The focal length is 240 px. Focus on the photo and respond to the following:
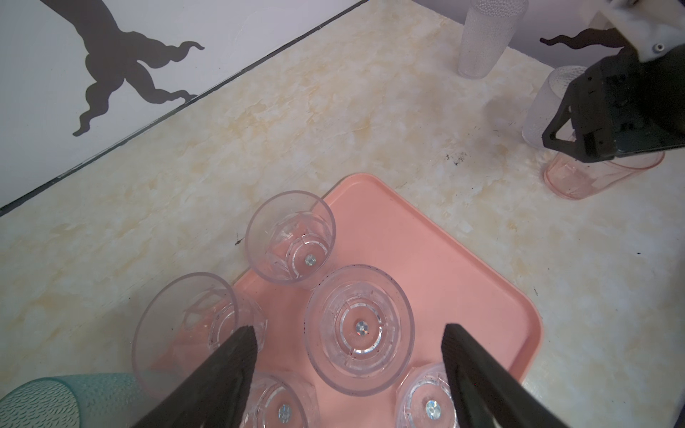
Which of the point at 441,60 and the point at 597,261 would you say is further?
the point at 441,60

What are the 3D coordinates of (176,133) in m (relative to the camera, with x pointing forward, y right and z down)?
(0.417, -0.297, -0.114)

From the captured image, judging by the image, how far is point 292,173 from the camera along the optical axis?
1.182 ft

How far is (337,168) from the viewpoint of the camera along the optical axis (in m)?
0.36

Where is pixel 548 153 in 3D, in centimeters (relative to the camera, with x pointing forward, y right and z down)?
(33.8, 28.6, -6.6)

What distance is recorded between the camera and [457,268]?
277 millimetres

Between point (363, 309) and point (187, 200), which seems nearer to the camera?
point (363, 309)

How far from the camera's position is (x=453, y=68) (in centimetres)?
43.3

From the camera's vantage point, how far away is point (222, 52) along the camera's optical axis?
0.47 metres

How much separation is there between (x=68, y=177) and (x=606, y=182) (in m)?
0.75

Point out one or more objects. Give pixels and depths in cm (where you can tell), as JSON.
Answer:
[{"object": "clear faceted glass", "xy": [359, 330]}, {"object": "salmon-pink tray", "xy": [463, 282], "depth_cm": 27.0}]

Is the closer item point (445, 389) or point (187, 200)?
point (445, 389)

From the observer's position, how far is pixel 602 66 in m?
0.17

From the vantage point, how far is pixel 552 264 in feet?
0.90

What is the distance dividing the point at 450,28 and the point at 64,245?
2.418 feet

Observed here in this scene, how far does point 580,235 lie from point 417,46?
39.7 cm

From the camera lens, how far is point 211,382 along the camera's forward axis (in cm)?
6.8

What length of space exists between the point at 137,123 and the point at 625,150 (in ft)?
2.16
